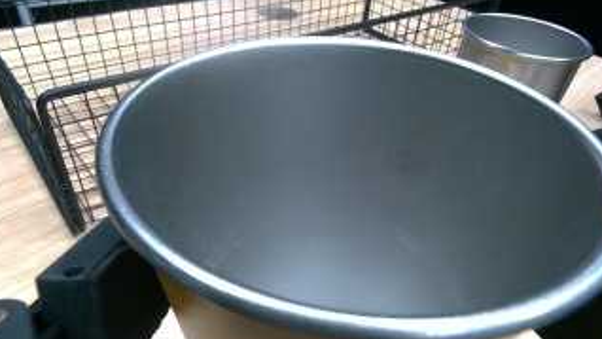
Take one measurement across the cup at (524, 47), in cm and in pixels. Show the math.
True span: about 7.7 cm
Edges: (465, 21), (575, 71)
Apparent span = sqrt((575 - 465)^2 + (71 - 21)^2) = 121 px
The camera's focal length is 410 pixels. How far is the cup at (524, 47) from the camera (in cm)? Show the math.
Distance from the camera = focal length * true span / apparent span = 410 * 7.7 / 121 = 26.1 cm
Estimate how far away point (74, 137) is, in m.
0.275
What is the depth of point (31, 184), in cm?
23.9
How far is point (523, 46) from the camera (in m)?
0.287
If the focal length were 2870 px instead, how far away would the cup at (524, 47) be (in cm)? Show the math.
Distance from the camera = focal length * true span / apparent span = 2870 * 7.7 / 121 = 182.6 cm
